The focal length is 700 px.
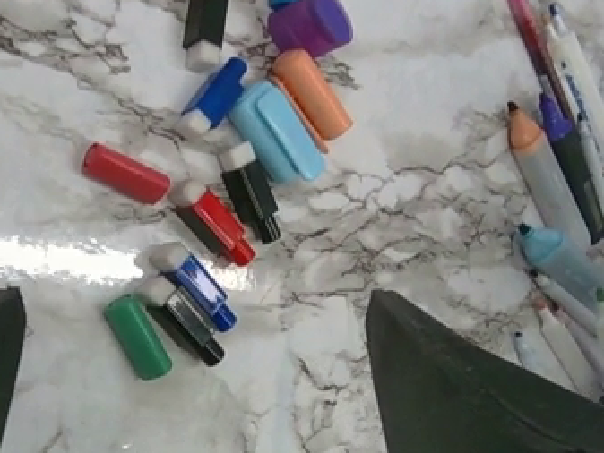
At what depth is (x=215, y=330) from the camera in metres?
0.261

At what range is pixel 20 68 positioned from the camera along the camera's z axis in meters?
0.231

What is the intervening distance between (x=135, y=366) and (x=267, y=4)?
0.545 feet

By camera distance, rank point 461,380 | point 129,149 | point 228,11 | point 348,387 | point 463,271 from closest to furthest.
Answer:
point 461,380, point 129,149, point 228,11, point 348,387, point 463,271

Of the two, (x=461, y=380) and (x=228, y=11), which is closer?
(x=461, y=380)

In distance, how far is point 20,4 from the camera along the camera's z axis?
0.233 metres

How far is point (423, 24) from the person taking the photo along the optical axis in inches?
14.91

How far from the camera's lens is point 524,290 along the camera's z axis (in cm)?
41.2

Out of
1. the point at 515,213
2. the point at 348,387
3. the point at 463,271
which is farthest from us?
the point at 515,213

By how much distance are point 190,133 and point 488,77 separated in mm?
214

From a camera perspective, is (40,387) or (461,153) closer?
(40,387)

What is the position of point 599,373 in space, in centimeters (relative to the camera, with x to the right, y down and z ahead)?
(17.6, 8.7, 43.8)

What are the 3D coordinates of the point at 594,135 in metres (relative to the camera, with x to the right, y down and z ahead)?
(0.183, -0.058, 0.462)

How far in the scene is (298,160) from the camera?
28.6 cm

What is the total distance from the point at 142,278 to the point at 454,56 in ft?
0.748

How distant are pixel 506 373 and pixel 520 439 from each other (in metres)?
0.024

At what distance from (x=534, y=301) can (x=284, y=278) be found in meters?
0.186

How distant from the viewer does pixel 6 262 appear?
0.222 metres

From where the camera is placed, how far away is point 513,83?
42.8 centimetres

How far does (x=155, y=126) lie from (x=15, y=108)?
0.054 metres

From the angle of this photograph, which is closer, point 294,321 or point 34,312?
point 34,312

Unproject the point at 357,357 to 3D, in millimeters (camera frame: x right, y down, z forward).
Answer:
(24, 59, 322)

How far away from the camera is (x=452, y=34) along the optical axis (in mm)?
394
